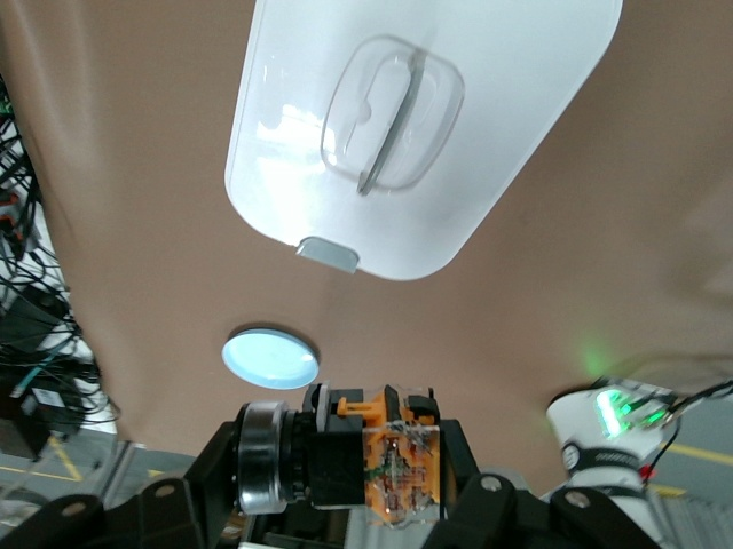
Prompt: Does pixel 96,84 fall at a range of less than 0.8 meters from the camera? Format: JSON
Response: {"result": true}

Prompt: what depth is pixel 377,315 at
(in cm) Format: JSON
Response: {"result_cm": 74.5}

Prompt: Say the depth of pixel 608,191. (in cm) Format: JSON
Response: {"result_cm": 54.7}

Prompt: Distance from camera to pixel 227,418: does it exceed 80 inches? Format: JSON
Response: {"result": false}

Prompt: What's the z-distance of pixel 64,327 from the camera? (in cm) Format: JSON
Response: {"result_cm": 84.4}

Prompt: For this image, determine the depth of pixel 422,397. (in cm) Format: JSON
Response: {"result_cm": 14.8}

